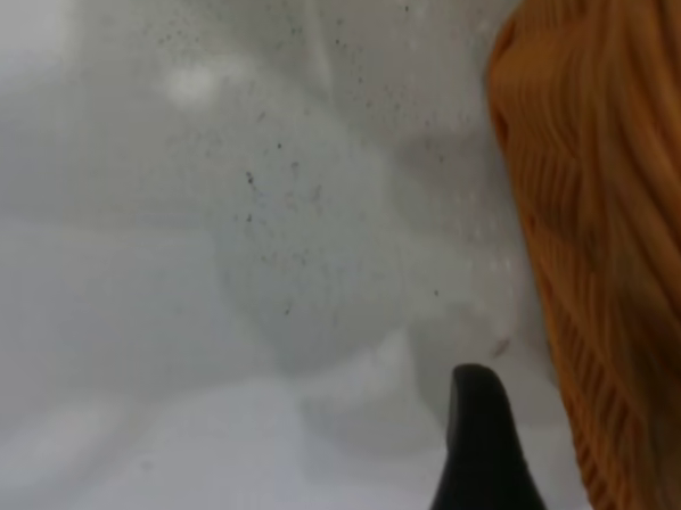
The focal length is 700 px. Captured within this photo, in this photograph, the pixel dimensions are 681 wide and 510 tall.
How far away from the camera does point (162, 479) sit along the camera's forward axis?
0.188 m

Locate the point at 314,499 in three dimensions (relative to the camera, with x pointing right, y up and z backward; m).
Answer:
(-0.007, -0.071, -0.204)

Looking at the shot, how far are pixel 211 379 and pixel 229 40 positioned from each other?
0.278 feet

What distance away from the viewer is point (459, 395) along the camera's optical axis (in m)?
0.112

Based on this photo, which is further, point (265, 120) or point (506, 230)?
point (506, 230)

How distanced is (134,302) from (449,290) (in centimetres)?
8.3

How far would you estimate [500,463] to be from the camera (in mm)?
93

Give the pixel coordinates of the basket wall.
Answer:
[609, 261]

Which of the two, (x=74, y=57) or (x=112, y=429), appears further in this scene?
(x=112, y=429)

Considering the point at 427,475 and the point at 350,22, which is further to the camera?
the point at 427,475

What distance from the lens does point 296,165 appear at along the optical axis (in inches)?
6.69

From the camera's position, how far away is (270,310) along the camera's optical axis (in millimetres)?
180

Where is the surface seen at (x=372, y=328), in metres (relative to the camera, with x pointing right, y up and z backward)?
(0.009, -0.020, -0.191)

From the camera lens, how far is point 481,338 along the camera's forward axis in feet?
0.661

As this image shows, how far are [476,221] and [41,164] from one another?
108mm

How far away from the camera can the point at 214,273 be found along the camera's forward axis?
0.568 feet

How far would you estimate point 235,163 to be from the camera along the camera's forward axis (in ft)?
0.544
